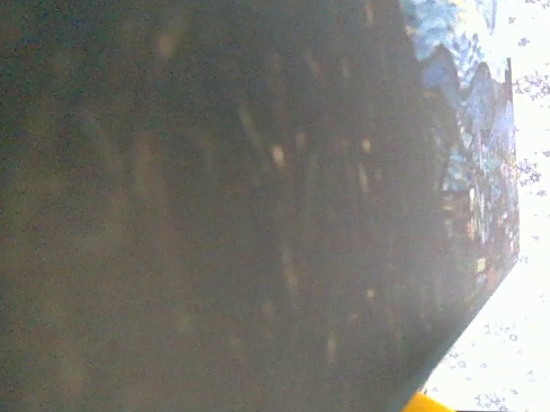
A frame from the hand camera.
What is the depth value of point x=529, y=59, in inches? about 22.9 in
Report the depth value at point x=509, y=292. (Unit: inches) about 24.2 in
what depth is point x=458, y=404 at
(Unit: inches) about 26.1 in
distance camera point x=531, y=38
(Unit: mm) about 578 mm
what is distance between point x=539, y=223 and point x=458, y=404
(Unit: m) about 0.306 m
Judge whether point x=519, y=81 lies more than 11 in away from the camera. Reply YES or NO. YES
